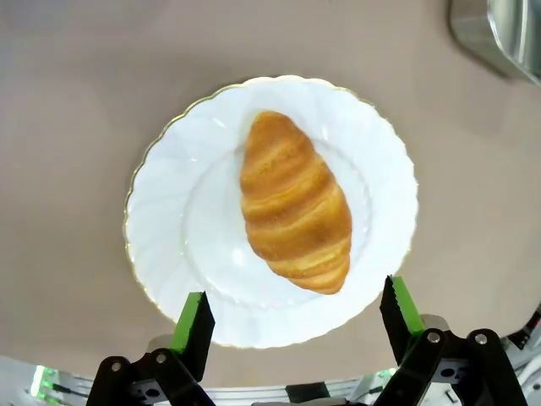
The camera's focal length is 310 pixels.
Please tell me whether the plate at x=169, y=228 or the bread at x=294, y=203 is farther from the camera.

That would be the plate.

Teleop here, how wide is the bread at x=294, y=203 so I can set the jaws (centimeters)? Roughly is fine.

About 7 cm across.

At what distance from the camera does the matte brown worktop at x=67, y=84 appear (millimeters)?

156 mm, roughly.

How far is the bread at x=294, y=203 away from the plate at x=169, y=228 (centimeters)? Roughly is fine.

The distance is about 9 cm.

